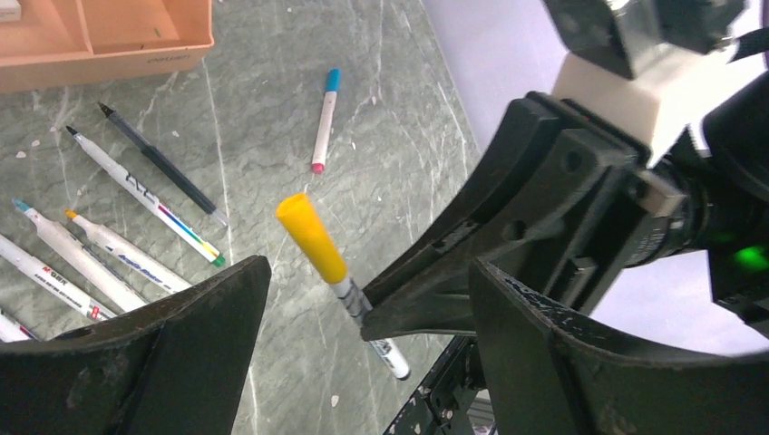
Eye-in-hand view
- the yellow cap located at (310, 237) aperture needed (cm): 1.1
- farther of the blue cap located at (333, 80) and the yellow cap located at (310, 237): blue cap
